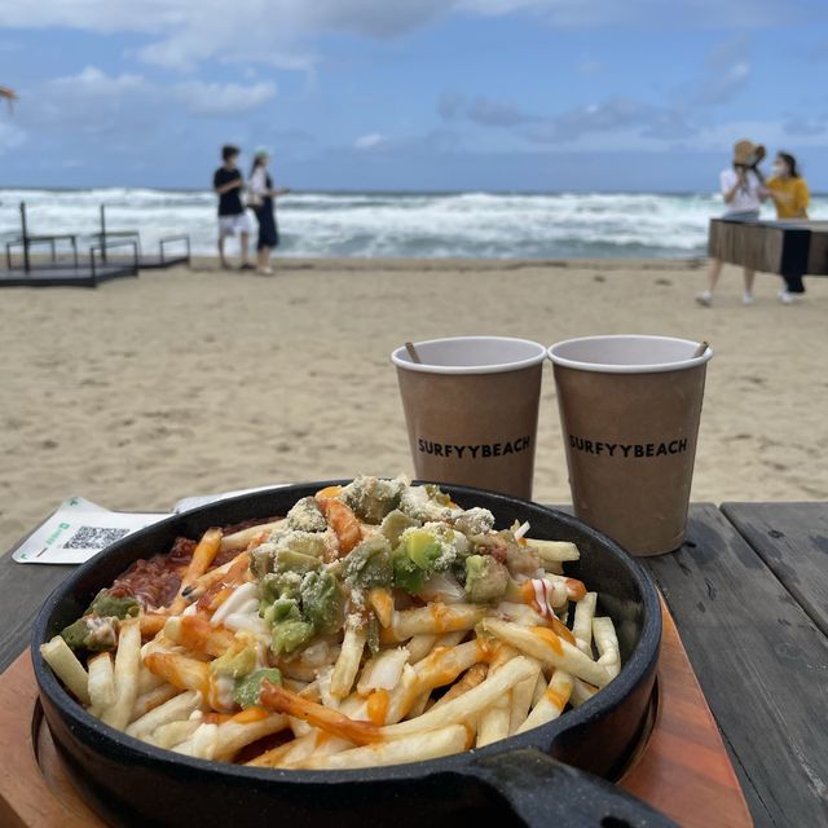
**The length of the paper cup @ x=631, y=432 is what?**
11.4 centimeters

**how wide the french fry @ x=393, y=751 is?**
0.8 centimeters

**Whats the length of the french fry @ x=393, y=751**
6.1 centimeters

**how far away is the cast iron skillet @ x=400, y=787 from the camera in this shot**
39.3 centimeters

**depth from camera for the french fry @ x=393, y=751**
43.0 centimeters

